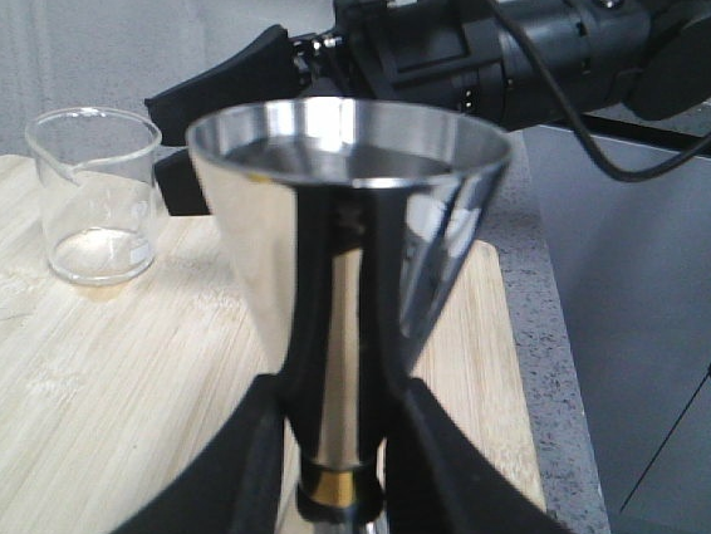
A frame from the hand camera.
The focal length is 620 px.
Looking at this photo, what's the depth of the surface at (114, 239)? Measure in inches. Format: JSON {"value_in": 10.6}
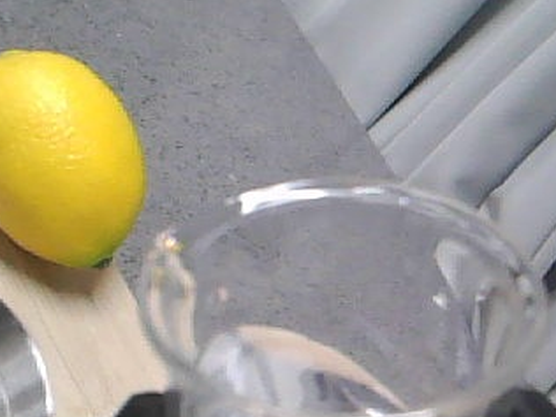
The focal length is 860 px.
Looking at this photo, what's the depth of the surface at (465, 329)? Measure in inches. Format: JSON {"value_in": 4.4}
